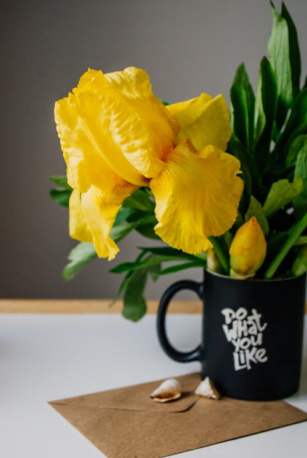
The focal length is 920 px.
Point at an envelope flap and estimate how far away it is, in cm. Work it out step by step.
Location: (137, 397)
Edges: (50, 403), (195, 395)
Apparent size = √((195 - 50)² + (403 - 395)²) = 145 px
Actual size ≈ 11.8 cm
Depth = focal length · actual size / apparent size = 920 · 11.8 / 145 = 74.9 cm
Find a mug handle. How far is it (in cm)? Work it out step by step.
Location: (162, 321)
Edges: (176, 360), (177, 281)
Apparent size = √((177 - 176)² + (360 - 281)²) = 79 px
Actual size ≈ 6.9 cm
Depth = focal length · actual size / apparent size = 920 · 6.9 / 79 = 80.4 cm
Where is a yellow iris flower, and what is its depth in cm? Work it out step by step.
Location: (147, 157)
Edges: (56, 103), (235, 216)
Apparent size = √((235 - 56)² + (216 - 103)²) = 212 px
Actual size ≈ 15.2 cm
Depth = focal length · actual size / apparent size = 920 · 15.2 / 212 = 66.0 cm
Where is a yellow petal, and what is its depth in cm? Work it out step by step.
Location: (196, 196)
Edges: (180, 248), (210, 146)
Apparent size = √((210 - 180)² + (248 - 146)²) = 106 px
Actual size ≈ 7.6 cm
Depth = focal length · actual size / apparent size = 920 · 7.6 / 106 = 66.0 cm
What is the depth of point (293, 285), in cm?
73.6
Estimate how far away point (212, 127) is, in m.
0.703
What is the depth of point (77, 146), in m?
0.667
